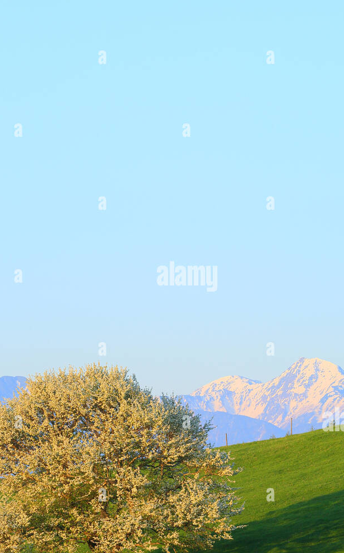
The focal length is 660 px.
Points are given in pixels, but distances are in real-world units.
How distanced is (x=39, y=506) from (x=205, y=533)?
1077cm

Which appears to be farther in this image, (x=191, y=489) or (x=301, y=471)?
(x=301, y=471)

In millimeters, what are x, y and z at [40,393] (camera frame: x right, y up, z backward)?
(-8845, -7950, -44677)

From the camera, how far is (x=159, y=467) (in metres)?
44.2

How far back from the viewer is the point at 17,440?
1749 inches

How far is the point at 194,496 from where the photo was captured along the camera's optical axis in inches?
1603

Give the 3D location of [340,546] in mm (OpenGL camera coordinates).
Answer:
(12296, -19745, -47531)

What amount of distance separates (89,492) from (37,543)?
4.39 m

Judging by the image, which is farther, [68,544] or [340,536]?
[340,536]

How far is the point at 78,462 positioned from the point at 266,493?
93.5 feet

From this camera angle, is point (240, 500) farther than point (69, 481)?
Yes

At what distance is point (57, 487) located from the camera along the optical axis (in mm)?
41451

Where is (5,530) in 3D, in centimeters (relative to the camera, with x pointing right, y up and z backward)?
(-1037, -1586, -4111)

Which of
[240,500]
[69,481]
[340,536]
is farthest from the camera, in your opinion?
[240,500]

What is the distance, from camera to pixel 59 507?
137 ft

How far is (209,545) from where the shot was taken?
1686 inches

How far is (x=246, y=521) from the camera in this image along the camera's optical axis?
2220 inches

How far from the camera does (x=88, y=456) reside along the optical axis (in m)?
41.2

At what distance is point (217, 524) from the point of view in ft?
168

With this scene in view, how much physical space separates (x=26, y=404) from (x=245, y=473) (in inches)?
1423

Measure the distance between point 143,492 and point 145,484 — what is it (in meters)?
0.50

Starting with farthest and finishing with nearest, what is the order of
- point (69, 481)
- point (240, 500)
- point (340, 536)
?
1. point (240, 500)
2. point (340, 536)
3. point (69, 481)

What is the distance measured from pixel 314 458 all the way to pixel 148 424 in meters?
36.6
